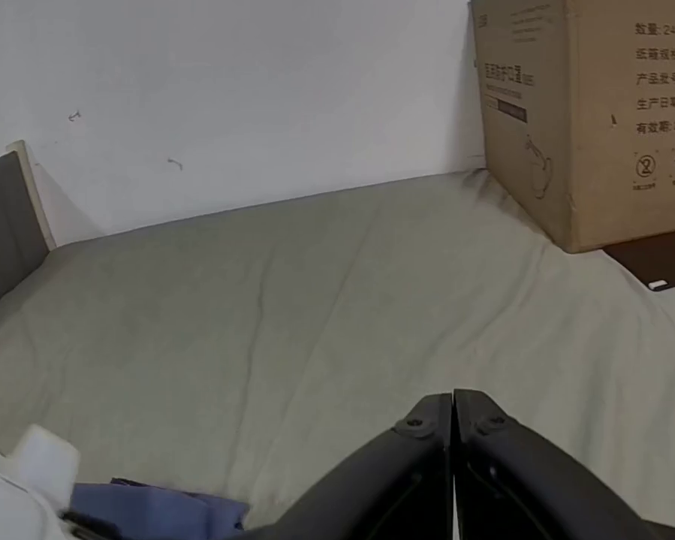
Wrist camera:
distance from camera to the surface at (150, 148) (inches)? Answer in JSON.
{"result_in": 47.3}
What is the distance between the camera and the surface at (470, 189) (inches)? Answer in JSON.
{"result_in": 39.9}
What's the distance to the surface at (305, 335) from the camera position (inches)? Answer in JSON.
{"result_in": 24.1}
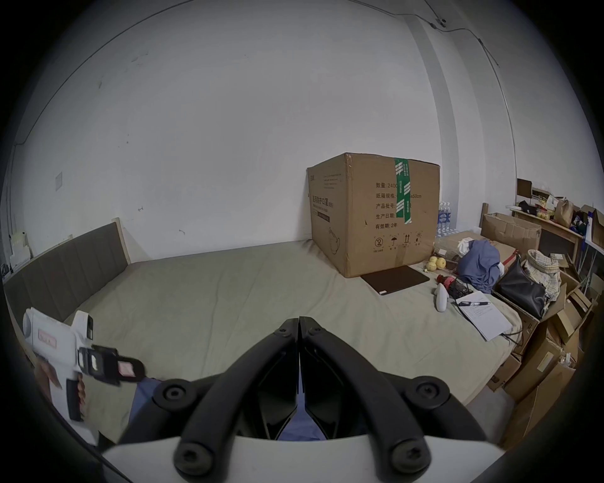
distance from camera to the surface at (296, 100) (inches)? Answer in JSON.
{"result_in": 37.6}
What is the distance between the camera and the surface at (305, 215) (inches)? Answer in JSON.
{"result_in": 48.4}
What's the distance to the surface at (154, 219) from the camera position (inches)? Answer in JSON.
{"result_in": 38.7}
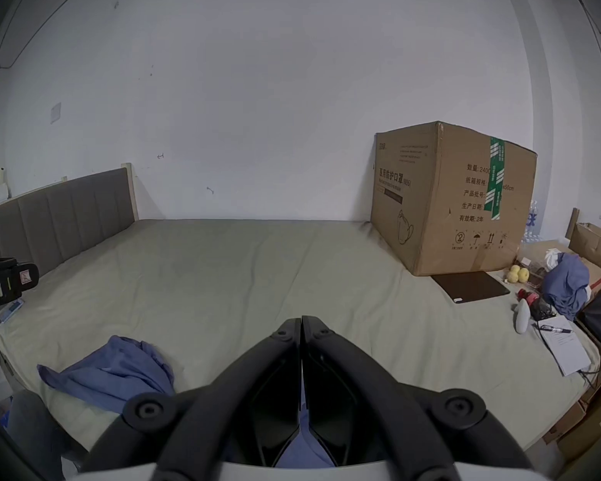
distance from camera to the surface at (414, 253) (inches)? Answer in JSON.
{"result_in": 26.2}
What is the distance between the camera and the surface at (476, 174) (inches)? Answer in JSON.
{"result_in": 20.2}
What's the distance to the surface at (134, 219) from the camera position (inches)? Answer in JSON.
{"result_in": 45.9}
